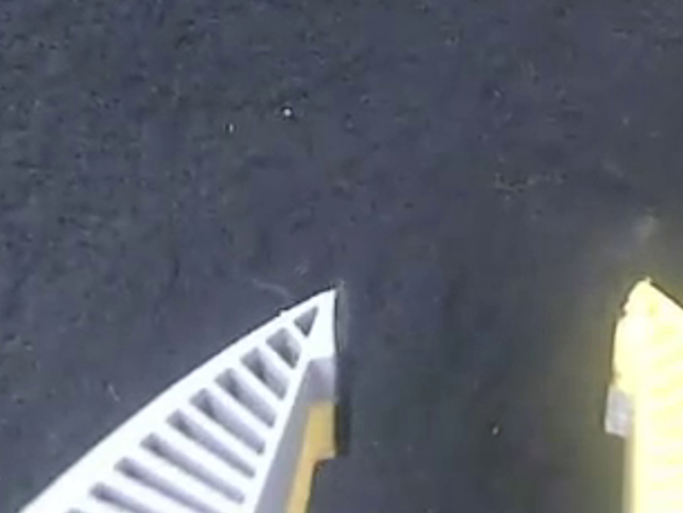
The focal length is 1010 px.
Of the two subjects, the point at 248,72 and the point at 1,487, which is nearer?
the point at 1,487

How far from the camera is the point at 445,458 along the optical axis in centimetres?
17.0

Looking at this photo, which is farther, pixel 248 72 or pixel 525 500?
pixel 248 72

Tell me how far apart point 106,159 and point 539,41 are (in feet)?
0.293

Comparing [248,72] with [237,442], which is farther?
[248,72]

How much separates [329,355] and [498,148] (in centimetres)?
8.5

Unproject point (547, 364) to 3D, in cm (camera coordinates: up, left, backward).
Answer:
(-1.9, -3.6, -17.7)

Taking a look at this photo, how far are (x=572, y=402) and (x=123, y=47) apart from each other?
0.110 meters

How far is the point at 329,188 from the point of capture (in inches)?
7.51

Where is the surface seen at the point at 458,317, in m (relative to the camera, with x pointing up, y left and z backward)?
(-0.011, -0.021, -0.180)

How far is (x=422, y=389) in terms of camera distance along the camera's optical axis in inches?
6.89

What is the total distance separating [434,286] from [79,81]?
0.259ft

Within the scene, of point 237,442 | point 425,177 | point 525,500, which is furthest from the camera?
point 425,177

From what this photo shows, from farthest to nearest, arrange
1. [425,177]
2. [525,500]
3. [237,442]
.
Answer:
[425,177] → [525,500] → [237,442]

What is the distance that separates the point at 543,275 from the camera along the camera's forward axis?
184mm

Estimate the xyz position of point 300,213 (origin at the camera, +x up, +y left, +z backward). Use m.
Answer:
(0.008, 0.008, -0.188)

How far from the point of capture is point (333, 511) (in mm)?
167

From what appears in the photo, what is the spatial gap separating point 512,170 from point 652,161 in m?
0.028

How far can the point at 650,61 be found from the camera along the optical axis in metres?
0.204

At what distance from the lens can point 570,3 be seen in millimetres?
210

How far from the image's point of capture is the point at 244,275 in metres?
0.183

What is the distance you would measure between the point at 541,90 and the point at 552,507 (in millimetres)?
82

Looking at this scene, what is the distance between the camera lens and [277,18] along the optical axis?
0.207 meters
